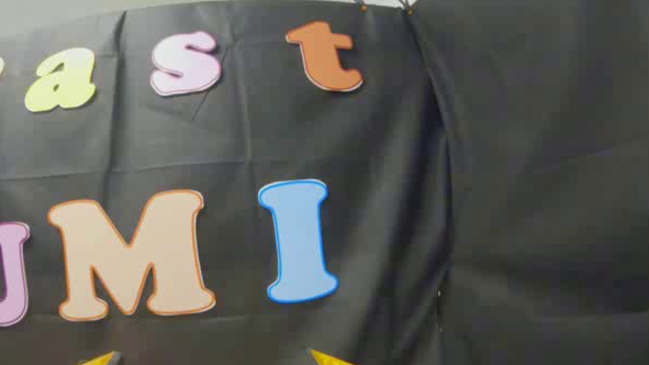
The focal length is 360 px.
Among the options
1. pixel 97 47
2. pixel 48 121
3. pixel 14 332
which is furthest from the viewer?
pixel 97 47

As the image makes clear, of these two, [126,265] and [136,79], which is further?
[136,79]

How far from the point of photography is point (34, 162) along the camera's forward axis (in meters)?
0.673

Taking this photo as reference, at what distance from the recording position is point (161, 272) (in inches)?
27.14

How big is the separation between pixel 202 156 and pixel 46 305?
55.0 centimetres

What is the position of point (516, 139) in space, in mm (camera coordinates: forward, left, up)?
(744, -456, 121)

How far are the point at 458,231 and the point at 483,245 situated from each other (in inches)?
3.92

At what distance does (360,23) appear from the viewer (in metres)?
1.107

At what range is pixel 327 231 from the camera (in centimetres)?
83.3

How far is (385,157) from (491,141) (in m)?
0.285

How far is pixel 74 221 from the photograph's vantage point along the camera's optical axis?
655 mm

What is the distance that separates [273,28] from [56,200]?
2.718ft

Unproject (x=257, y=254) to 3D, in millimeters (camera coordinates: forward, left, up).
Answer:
(771, 145, -182)

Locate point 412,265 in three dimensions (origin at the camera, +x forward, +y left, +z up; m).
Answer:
(0.869, -0.230, -0.227)

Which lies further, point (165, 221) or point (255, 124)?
point (255, 124)

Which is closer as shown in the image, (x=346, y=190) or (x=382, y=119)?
(x=346, y=190)

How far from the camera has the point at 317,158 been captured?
0.884 meters

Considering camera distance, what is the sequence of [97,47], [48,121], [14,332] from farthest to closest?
[97,47] → [48,121] → [14,332]

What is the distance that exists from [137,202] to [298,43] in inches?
27.07

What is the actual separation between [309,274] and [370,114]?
50.6 cm

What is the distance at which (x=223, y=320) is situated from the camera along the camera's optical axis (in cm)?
70.5

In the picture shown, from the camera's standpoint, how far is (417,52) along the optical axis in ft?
3.571

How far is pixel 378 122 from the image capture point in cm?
97.0
